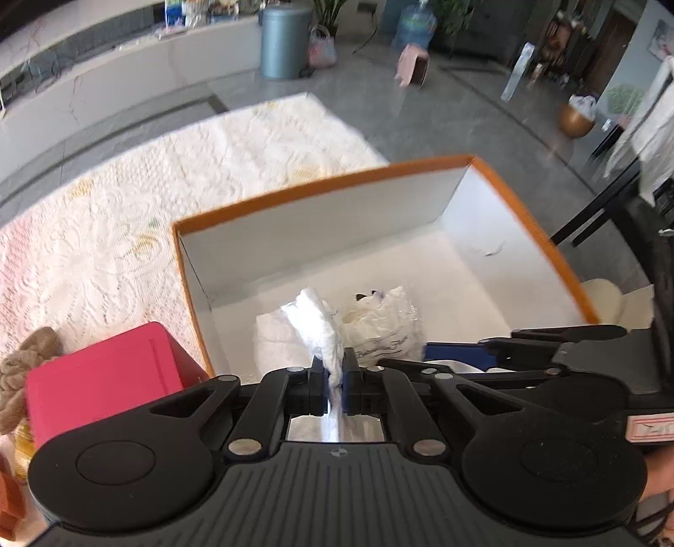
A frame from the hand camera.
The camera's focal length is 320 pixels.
Question: Tell me how far into the scene the crumpled white cloth located at (316, 326) sits, measured from the camera. Reply in plain English.
Answer: Roughly 14.0 cm.

Question: Distance of the red box located at (105, 378) from camera < 9 cm? True or false?
Answer: false

Question: What depth would a depth sensor at the camera report for the orange-rimmed white box located at (319, 189)? Reply in plain English.
Answer: Its depth is about 21.3 cm.

Question: Tell me which of the pale patterned rug located at (147, 177) and the grey bin located at (279, 40) sits nearer to the lens. Reply in plain English.
Answer: The pale patterned rug is nearer the lens.

Question: I need to know: is point (519, 318) nearer the camera than point (397, 153) is? True or false?
Answer: true

